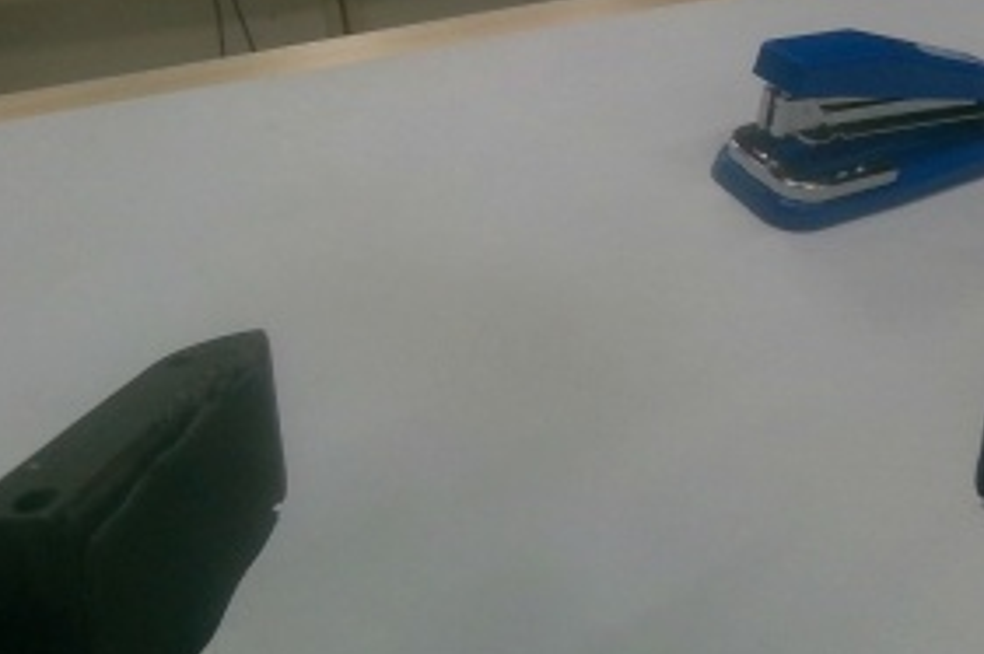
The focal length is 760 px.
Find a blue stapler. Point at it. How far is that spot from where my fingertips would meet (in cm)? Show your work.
Where the fingertips would meet: pixel (618, 362), depth ≈ 11.4 cm
Blue stapler: pixel (884, 124), depth ≈ 28.6 cm
Ahead = object depth − fingertip depth = 28.6 − 11.4 = 17.2 cm
Right of the fingertips ≈ 11.5 cm
Down from the fingertips ≈ -7.9 cm
Straight-line distance = √(ahead² + right² + down²) = √(17.2² + 11.5² + (-7.9)²) = 22.1 cm
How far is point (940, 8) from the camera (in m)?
0.453
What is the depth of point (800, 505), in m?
0.186
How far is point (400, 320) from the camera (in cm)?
24.0
